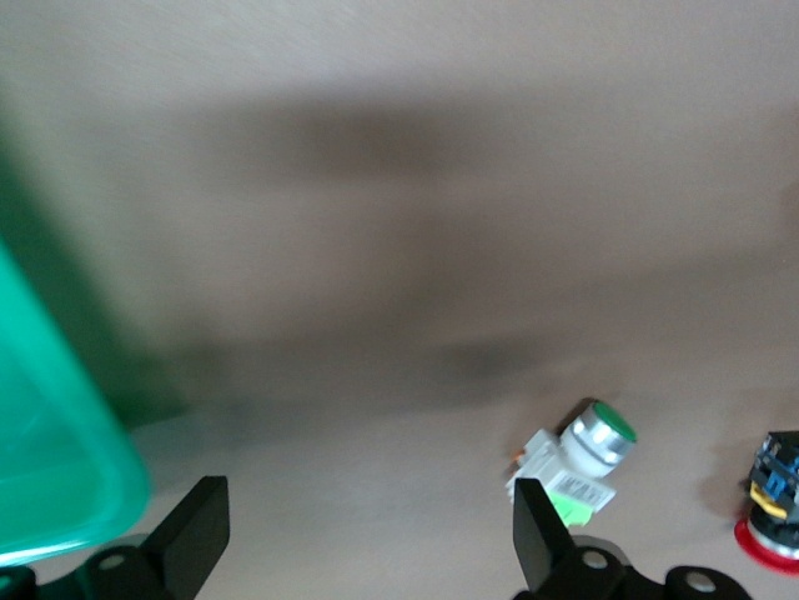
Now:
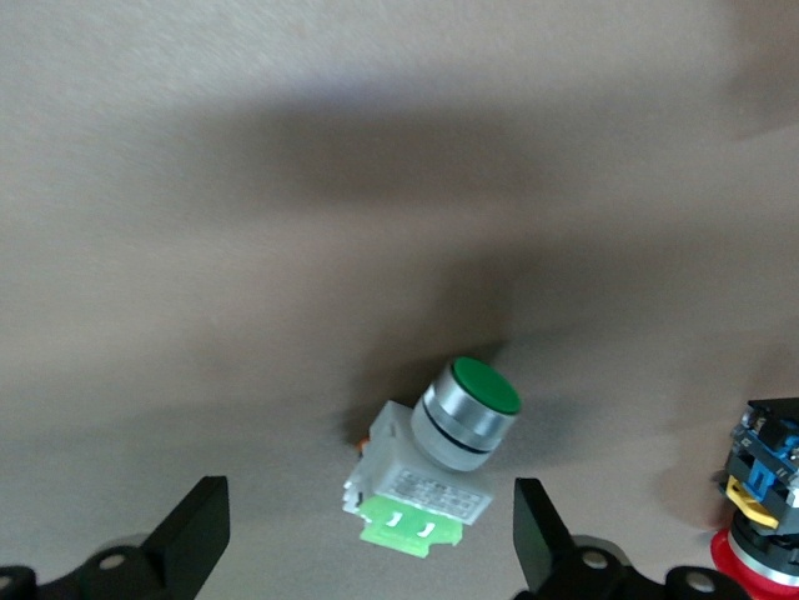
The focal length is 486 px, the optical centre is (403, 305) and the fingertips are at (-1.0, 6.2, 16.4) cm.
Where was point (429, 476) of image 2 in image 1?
[580, 480]
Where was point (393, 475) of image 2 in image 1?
[557, 480]
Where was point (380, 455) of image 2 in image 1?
[542, 467]
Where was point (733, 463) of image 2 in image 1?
[755, 473]
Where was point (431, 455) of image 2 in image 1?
[580, 467]
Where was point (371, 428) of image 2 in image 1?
[526, 446]
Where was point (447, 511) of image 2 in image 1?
[585, 503]
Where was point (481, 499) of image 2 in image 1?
[607, 494]
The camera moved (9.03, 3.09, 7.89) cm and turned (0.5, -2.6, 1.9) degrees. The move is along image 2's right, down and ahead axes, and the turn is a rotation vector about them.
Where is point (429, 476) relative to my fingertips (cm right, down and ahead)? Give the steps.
Same point in image 1: (580, 480)
Lens distortion: small
Without the rotation = (580, 480) rotated by (-0.5, 2.6, -1.9) degrees = (612, 482)
Disparity in x = 612 - 429 = 183 px
Pixels from centre = 612 - 403 = 209 px
Depth = (focal length · move right - pixels from centre · move ahead) / disparity = (486 · 9.03 - 209 · 7.89) / 183 = (4388.58 - 1649.01) / 183 = 2739.57 / 183 = 15.0 cm
Right of the camera = (x - centre x) · depth / focal length = (429 - 403) · 15.0 / 486 = 0.8 cm
Down from the camera = (y - centre y) · depth / focal length = (476 - 305) · 15.0 / 486 = 5.3 cm
Offset = (right, down, depth) - fingertips = (0.8, 5.3, 15.0) - (-1.0, 6.2, 16.4) = (1.8, -0.9, -1.4) cm
Would the fingertips close on that exact spot? yes
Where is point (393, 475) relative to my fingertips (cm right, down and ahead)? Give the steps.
Same point in image 1: (557, 480)
Lens distortion: small
Without the rotation = (557, 480) rotated by (-0.5, 2.6, -1.9) degrees = (588, 482)
Disparity in x = 588 - 393 = 195 px
Pixels from centre = 588 - 403 = 185 px
Depth = (focal length · move right - pixels from centre · move ahead) / disparity = (486 · 9.03 - 185 · 7.89) / 195 = (4388.58 - 1459.65) / 195 = 2928.93 / 195 = 15.0 cm
Right of the camera = (x - centre x) · depth / focal length = (393 - 403) · 15.0 / 486 = -0.3 cm
Down from the camera = (y - centre y) · depth / focal length = (475 - 305) · 15.0 / 486 = 5.2 cm
Offset = (right, down, depth) - fingertips = (-0.3, 5.2, 15.0) - (-1.0, 6.2, 16.4) = (0.7, -1.0, -1.4) cm
Would the fingertips close on that exact spot? maybe
